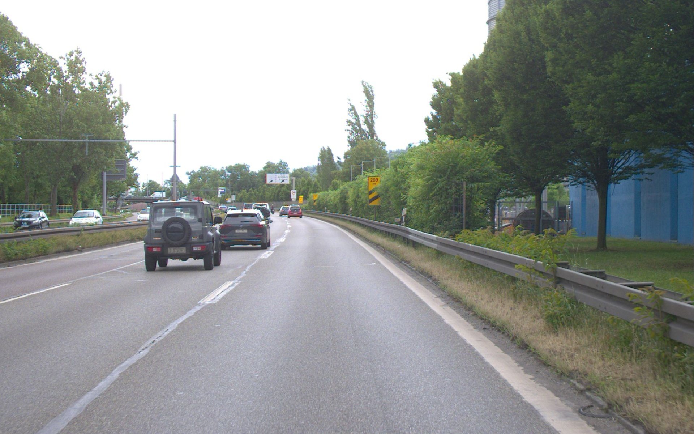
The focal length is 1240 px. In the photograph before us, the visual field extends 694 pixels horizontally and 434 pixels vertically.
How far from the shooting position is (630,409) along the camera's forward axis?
8.50 meters

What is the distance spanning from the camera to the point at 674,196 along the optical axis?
56.4 metres

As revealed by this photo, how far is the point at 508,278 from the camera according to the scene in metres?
18.4

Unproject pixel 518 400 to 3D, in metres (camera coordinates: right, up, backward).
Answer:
(1.34, -1.45, -9.58)

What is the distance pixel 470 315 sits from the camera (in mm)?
16432

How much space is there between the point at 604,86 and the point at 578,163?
1775cm

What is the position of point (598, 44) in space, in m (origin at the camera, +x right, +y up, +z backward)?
(6.16, 4.05, -30.03)

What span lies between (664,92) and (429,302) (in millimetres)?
12159

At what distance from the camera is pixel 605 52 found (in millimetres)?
30710

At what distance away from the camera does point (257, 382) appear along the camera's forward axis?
34.5 feet

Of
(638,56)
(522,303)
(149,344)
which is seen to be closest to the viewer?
(149,344)

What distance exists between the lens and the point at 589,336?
1178 cm

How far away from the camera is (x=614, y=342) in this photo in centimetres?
1135

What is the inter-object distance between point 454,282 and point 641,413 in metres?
12.7

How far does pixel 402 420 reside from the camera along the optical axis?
8.68 m

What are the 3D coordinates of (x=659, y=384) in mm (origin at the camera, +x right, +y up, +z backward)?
(2386, -1295, -9372)

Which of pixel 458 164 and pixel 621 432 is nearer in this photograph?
pixel 621 432

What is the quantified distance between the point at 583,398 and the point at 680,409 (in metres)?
1.41

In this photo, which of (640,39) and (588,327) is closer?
(588,327)

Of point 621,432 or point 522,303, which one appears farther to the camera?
point 522,303

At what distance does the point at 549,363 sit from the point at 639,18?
64.4 ft

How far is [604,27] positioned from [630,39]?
0.69m

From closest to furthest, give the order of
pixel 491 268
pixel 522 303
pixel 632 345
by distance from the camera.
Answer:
pixel 632 345 → pixel 522 303 → pixel 491 268
